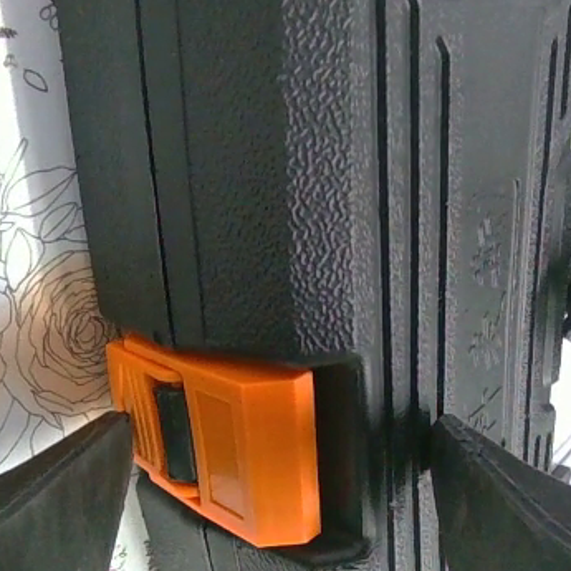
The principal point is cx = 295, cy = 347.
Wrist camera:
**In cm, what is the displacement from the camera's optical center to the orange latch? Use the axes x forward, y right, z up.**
[11.6, -1.2, -1.5]

